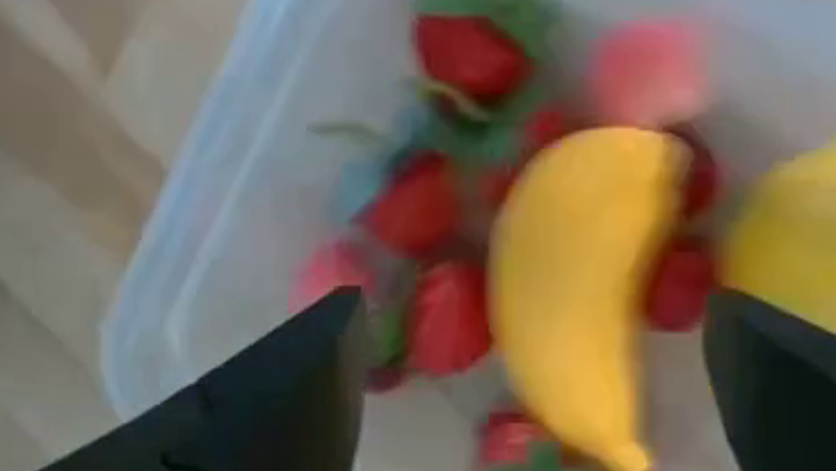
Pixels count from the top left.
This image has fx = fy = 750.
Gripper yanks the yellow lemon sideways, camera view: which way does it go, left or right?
left
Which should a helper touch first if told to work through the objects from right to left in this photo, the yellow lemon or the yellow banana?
the yellow lemon
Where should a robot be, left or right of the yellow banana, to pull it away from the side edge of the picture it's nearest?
left
